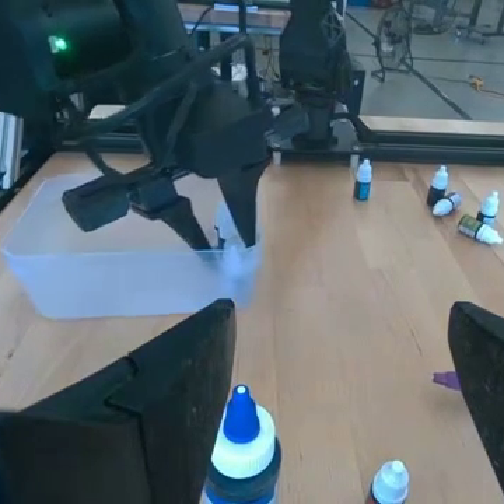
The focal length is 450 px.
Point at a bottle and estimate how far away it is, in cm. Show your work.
Pixel: (476, 230)
Opposite edges: (460, 221), (501, 242)
Span in pixels = √((501 - 460)² + (242 - 221)²) = 46 px
Real span ≈ 4.8 cm
Depth = focal length × real span / span in pixels = 450 × 4.8 / 46 = 47.0 cm
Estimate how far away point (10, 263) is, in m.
0.314
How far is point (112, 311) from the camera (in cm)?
35.8
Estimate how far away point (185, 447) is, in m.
0.076
